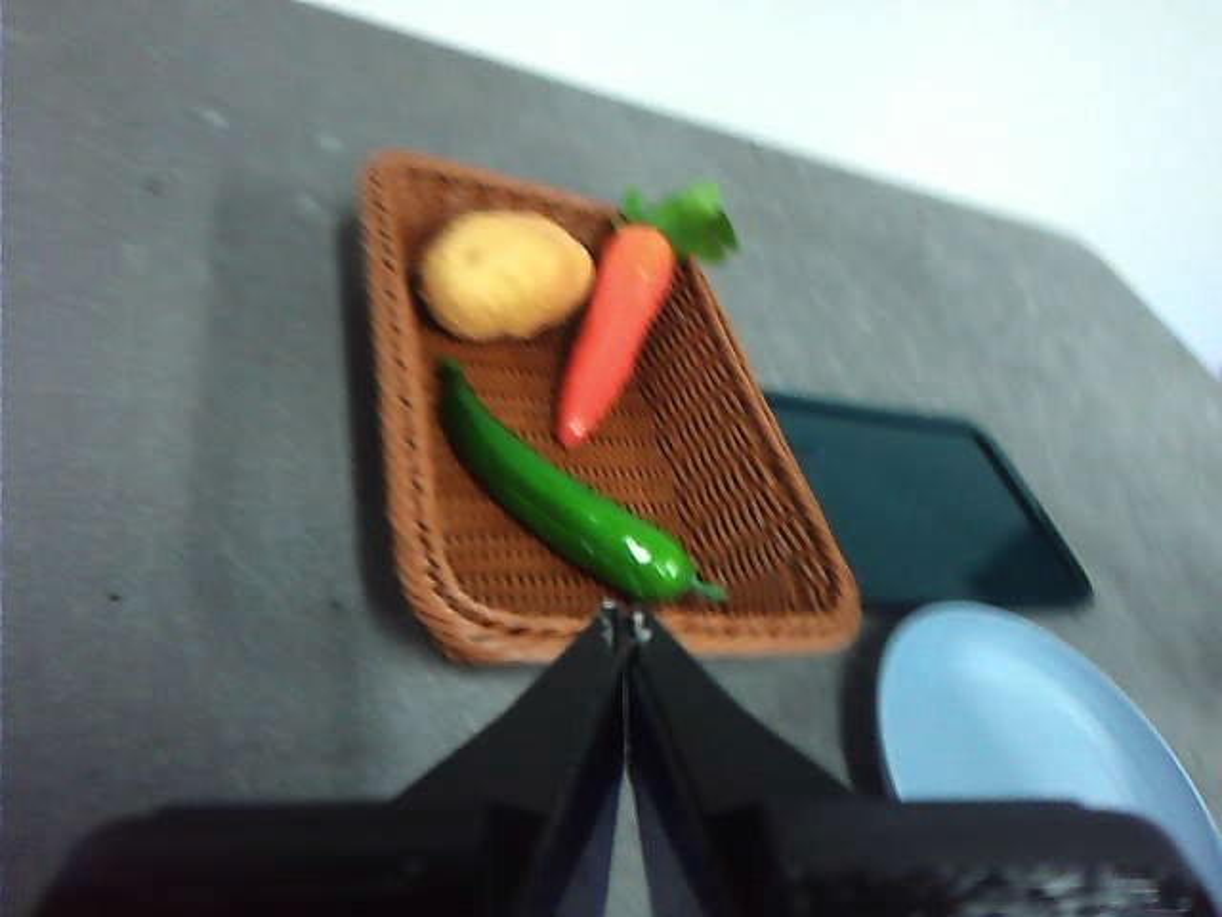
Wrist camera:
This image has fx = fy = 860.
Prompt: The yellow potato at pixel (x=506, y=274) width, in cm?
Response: 6 cm.

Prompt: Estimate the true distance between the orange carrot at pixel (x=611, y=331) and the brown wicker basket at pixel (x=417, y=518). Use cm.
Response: 18 cm.

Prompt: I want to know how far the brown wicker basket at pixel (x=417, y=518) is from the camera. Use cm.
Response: 30 cm.

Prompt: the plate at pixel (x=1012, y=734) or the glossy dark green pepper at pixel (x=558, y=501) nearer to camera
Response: The glossy dark green pepper.

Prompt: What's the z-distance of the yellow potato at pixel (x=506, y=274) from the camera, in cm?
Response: 42 cm.

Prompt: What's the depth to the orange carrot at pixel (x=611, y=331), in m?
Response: 0.44 m.

